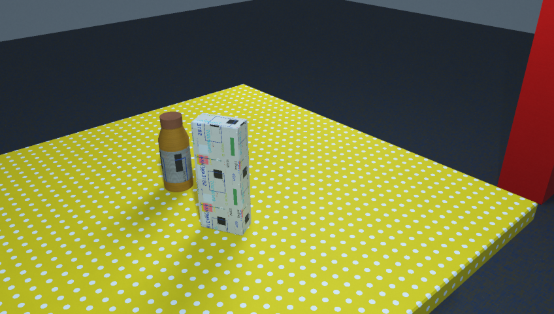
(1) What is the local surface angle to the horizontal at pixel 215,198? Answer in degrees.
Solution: 90
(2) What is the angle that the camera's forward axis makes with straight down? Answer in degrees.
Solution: 62
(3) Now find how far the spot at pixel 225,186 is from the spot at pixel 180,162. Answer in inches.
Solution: 5
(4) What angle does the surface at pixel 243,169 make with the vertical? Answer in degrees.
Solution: 0
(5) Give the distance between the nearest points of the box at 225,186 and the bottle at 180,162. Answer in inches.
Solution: 3
